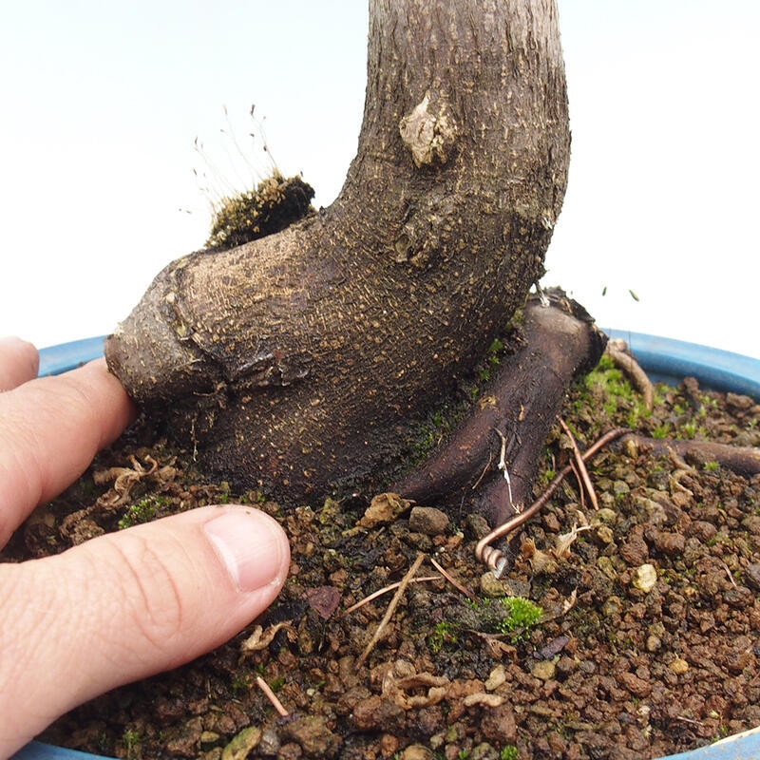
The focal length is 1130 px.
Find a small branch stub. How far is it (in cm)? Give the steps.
Pixel: (427, 134)
Endpoints: (425, 93), (434, 162)
Size in pixels = √((434 - 425)² + (162 - 93)²) = 70 px
Physical size ≈ 1.2 cm
Distance = focal length × physical size / size in pixels = 1130 × 1.2 / 70 = 19.4 cm
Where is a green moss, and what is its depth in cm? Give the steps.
Pixel: (259, 211)
Endpoints: (206, 241), (311, 186)
Size in pixels = √((311 - 206)² + (241 - 186)²) = 119 px
Physical size ≈ 2.6 cm
Distance = focal length × physical size / size in pixels = 1130 × 2.6 / 119 = 24.7 cm
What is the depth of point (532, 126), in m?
0.206
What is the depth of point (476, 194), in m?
0.206
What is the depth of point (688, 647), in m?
0.202
